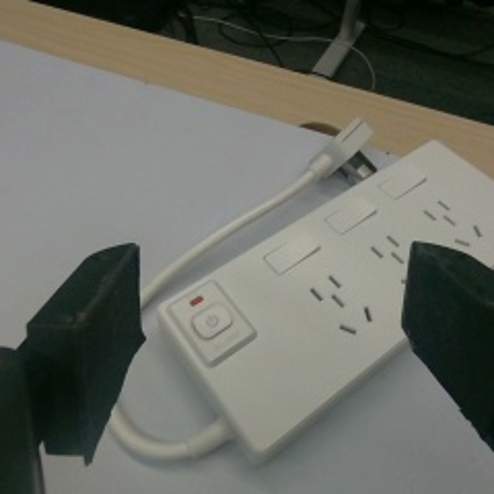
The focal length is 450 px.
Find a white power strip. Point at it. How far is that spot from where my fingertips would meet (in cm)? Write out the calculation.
Where the fingertips would meet: pixel (266, 280), depth ≈ 11.2 cm
White power strip: pixel (283, 326), depth ≈ 21.4 cm
Ahead = object depth - fingertip depth = 21.4 - 11.2 = 10.2 cm
Right of the fingertips ≈ 1.6 cm
Down from the fingertips ≈ 2.9 cm
Straight-line distance = sqrt(ahead^2 + right^2 + down^2) = sqrt(10.2^2 + 1.6^2 + 2.9^2) = 10.7 cm
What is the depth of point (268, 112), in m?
0.381
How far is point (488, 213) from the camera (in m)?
0.255
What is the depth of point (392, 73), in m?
1.475
